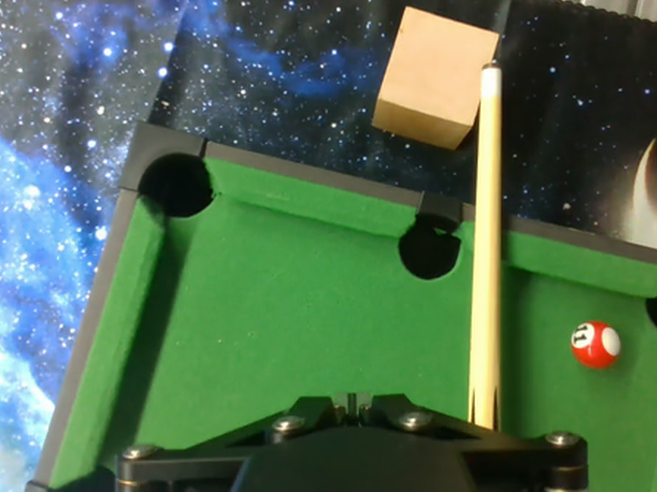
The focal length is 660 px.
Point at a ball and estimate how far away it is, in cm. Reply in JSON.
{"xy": [597, 342], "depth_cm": 34.8}
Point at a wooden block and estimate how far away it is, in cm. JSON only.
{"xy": [443, 49], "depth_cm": 38.6}
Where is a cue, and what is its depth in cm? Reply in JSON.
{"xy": [485, 287], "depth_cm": 34.5}
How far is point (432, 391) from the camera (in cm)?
36.6
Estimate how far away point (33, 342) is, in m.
0.411
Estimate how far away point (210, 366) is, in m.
0.363
